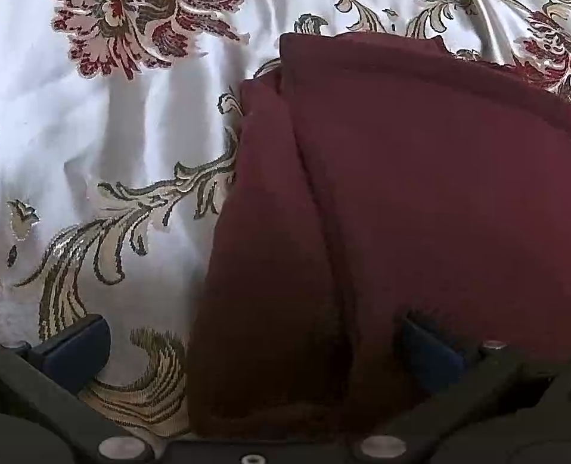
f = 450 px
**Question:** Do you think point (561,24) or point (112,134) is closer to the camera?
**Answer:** Point (112,134).

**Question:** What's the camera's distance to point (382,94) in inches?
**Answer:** About 9.4 in.

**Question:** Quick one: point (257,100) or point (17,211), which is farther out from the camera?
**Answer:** Point (257,100).

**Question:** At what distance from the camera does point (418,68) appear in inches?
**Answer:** About 9.9 in.

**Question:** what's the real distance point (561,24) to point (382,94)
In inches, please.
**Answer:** About 10.8 in.

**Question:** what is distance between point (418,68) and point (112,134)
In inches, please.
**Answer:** About 7.1 in.

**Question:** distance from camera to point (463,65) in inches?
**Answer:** About 10.1 in.

